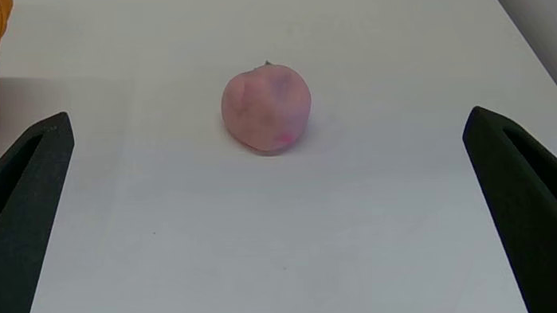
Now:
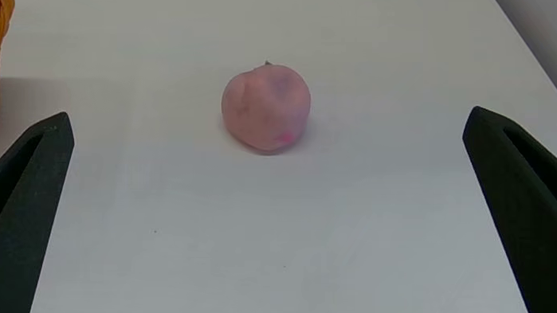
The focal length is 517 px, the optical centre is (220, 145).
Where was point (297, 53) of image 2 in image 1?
[297, 53]
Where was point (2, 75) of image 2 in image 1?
[0, 75]
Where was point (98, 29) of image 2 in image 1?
[97, 29]
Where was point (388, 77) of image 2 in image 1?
[389, 77]
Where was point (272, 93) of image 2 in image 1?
[272, 93]
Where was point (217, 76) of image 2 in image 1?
[217, 75]
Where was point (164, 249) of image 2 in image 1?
[163, 251]
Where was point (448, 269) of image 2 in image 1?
[449, 271]
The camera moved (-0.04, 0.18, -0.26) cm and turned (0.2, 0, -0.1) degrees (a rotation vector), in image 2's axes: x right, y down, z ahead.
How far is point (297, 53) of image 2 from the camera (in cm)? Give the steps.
Match in image 1: (297, 53)
Lens distortion: small
With the camera's turn undone = (297, 53) rotated by (-0.2, 0, 0.1) degrees = (297, 55)
Shift in y = 55 − 53 = 2 px, too small to triangulate
Depth by eye ≈ 48.4 cm
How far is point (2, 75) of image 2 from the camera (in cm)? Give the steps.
Match in image 1: (0, 75)
Lens distortion: small
With the camera's turn undone = (0, 75) rotated by (-0.2, 0, 0.1) degrees = (0, 76)
Shift in x = 0 − 2 = -2 px, too small to triangulate
Depth by eye ≈ 47.4 cm
